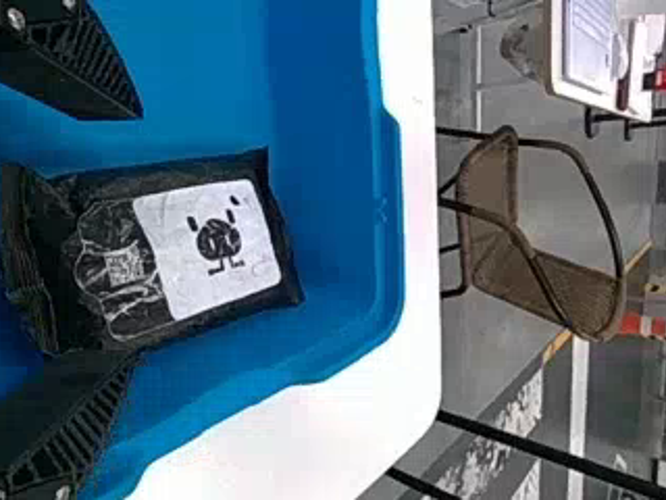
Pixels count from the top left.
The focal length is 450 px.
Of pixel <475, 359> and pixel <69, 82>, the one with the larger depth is pixel <475, 359>.
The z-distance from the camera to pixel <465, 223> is 1.2 meters.
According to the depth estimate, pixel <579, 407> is 4.3 meters from the camera.
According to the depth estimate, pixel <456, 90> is 2.0 meters from the camera.
